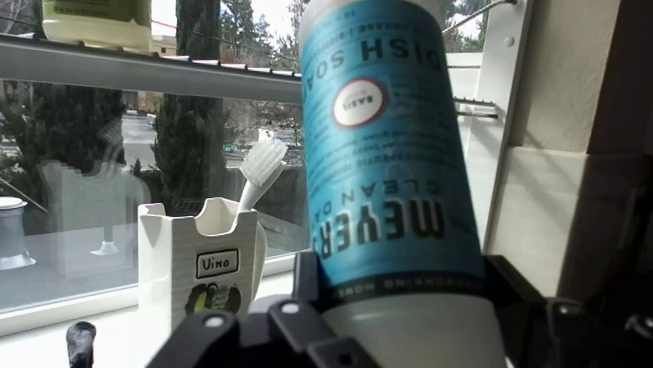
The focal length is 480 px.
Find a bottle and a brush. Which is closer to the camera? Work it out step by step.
Bottle: pixel (384, 160), depth: about 14.7 cm
Brush: pixel (262, 167), depth: about 55.9 cm
Compare the depths: 14.7 < 55.9
Answer: bottle
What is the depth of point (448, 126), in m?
0.16
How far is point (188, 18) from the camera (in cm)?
73.3
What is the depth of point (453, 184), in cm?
15.0
